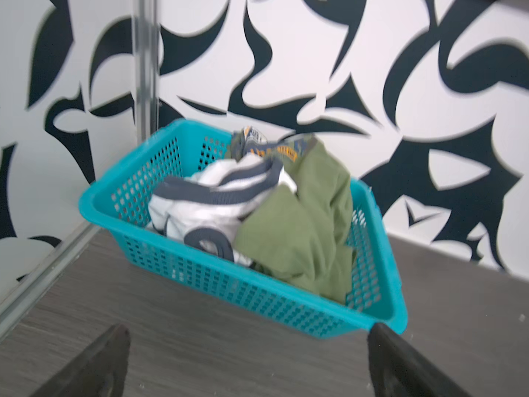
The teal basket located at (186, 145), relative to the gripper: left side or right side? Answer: left
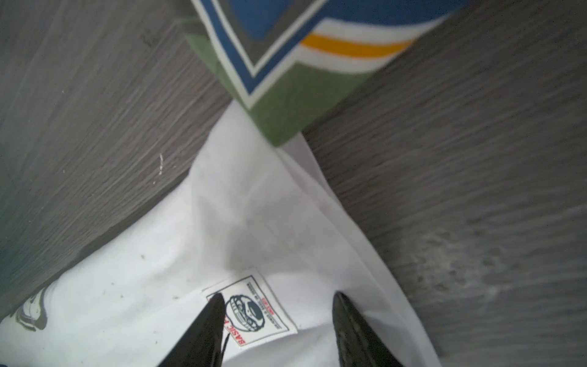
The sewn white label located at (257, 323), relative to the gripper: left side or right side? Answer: left
